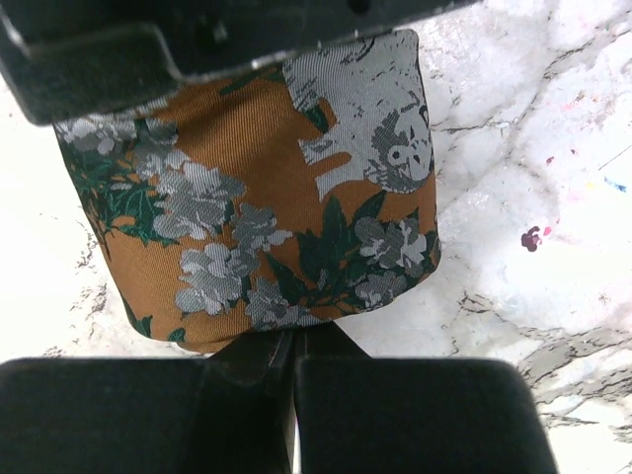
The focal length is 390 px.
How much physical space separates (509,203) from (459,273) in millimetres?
32

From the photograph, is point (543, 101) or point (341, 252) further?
point (543, 101)

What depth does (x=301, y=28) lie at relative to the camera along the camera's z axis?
44mm

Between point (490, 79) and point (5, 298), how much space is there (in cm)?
20.1

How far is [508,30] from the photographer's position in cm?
13.1

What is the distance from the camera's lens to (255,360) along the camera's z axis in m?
0.08

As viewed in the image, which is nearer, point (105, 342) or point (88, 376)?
point (88, 376)

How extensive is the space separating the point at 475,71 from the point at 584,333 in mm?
114

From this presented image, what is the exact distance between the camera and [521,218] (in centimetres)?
14.7

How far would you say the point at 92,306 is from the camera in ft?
0.50

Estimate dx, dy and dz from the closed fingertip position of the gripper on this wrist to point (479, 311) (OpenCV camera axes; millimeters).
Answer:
(71, 9, 6)

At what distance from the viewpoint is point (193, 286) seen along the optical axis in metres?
0.09

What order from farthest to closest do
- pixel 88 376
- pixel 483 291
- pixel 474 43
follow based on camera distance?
1. pixel 483 291
2. pixel 474 43
3. pixel 88 376

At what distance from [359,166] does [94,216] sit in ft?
0.21

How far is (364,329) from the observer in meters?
0.16

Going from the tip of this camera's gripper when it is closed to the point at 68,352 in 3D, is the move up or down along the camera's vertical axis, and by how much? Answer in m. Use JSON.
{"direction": "down", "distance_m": 0.026}

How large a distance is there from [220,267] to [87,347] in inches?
4.09

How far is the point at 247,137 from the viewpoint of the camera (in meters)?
0.08

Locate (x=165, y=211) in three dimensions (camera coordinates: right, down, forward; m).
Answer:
(-0.034, -0.007, 0.086)

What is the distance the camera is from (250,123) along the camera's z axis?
0.270 ft

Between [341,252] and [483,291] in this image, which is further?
[483,291]

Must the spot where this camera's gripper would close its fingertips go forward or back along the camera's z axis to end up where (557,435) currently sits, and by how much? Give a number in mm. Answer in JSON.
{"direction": "forward", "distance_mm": 21}

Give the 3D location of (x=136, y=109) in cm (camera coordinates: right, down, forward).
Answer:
(-3.6, -2.6, 7.6)

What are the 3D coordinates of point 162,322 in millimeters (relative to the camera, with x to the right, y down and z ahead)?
(-39, 20, 96)

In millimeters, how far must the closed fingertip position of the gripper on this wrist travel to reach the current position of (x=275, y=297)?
54

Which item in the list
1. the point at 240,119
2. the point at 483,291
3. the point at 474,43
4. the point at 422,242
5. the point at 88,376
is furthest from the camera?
the point at 483,291

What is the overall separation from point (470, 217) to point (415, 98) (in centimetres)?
6.8
